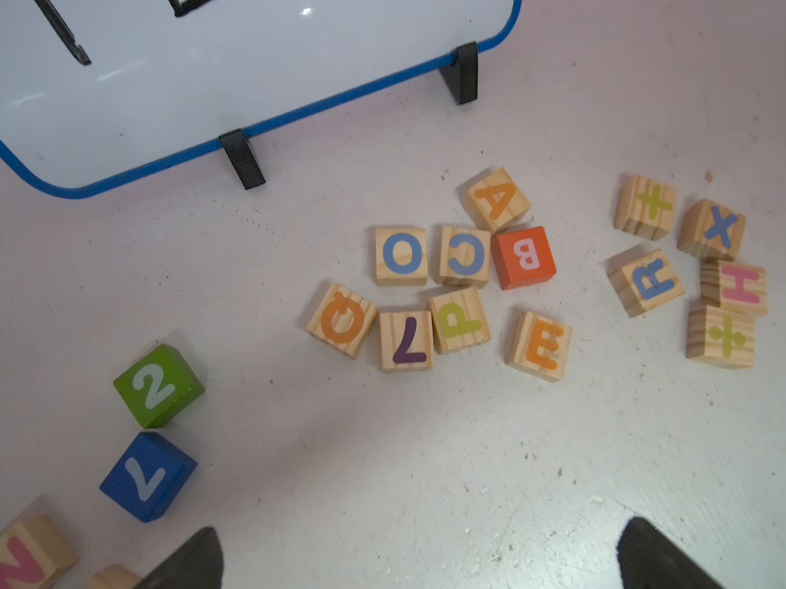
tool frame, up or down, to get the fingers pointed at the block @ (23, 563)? down
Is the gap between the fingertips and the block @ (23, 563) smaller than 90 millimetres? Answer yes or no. no
